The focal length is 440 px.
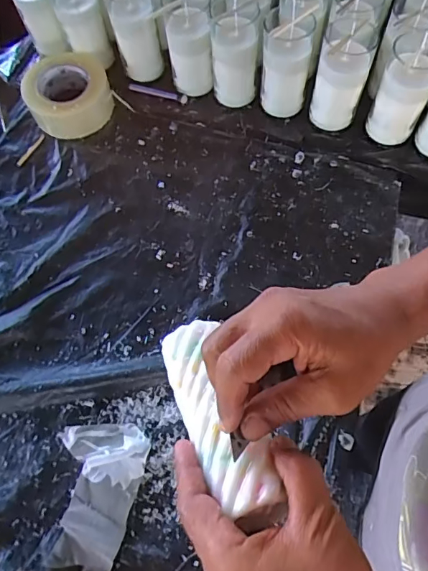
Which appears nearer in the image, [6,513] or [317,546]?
[317,546]

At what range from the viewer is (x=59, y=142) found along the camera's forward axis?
0.67 metres

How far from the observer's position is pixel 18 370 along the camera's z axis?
0.55 m

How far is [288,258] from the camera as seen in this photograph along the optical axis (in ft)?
1.92

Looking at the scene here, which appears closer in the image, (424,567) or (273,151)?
(424,567)

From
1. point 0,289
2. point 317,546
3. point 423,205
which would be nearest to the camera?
point 317,546

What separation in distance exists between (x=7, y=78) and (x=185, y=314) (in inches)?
20.34

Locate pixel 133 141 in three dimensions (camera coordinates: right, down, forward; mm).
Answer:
(-121, -218, 666)

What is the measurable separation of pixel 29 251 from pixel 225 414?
462mm

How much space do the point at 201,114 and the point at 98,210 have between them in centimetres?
21.6

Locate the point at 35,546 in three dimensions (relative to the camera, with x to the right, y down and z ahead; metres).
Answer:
(-0.192, 0.281, 0.475)

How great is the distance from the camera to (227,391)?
0.24 m

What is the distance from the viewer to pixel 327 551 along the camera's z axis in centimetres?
22.3

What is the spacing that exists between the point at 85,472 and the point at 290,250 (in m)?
0.37

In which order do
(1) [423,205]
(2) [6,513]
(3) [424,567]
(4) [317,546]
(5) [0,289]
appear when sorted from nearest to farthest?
(4) [317,546], (3) [424,567], (2) [6,513], (5) [0,289], (1) [423,205]

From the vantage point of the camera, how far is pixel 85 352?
55.8 cm

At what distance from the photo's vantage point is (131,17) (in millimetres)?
614

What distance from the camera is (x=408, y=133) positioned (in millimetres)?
616

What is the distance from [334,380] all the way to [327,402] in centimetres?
1.4

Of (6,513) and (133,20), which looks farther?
(133,20)

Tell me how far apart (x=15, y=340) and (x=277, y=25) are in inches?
21.11

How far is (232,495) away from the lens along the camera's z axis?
25.1 centimetres

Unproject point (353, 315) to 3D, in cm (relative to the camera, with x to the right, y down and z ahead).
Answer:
(7.9, 1.7, 24.9)
